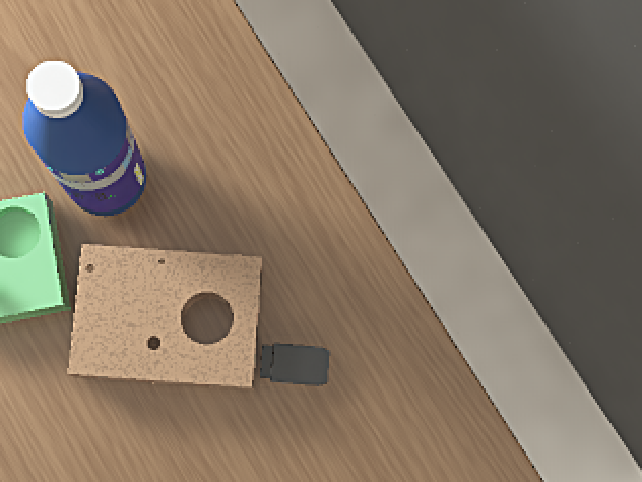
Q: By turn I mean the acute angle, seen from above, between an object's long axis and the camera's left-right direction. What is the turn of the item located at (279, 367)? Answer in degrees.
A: approximately 4°
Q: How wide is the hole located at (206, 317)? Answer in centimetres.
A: approximately 3.8 cm
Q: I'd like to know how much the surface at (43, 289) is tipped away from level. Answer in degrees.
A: approximately 0°
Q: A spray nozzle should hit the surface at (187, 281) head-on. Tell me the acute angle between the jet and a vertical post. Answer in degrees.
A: approximately 1°
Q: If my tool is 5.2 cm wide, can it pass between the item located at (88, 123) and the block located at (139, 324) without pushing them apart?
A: no
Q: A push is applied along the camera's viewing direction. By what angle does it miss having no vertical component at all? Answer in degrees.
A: approximately 77°
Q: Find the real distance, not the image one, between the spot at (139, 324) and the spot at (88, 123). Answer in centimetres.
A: approximately 16.7 cm
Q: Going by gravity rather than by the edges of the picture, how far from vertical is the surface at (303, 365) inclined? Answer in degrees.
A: approximately 90°
